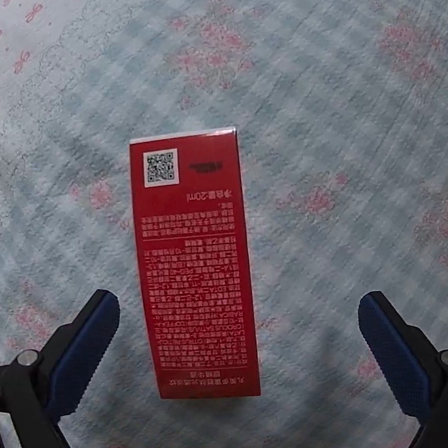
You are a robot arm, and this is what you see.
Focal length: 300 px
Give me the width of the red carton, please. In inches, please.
1.6 inches
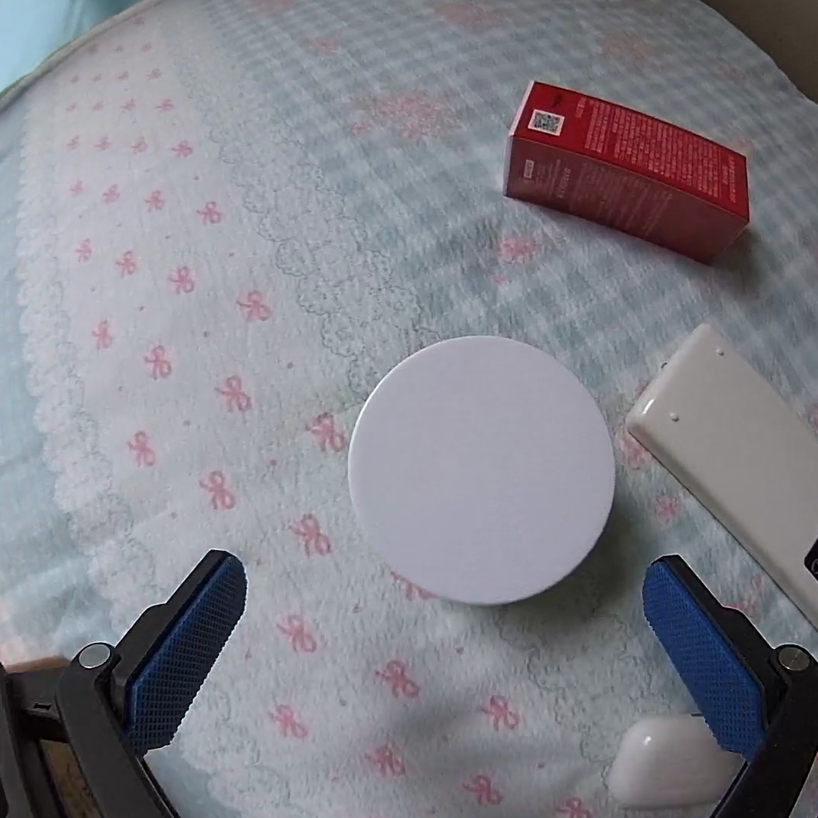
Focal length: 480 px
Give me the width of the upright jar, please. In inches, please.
2.6 inches
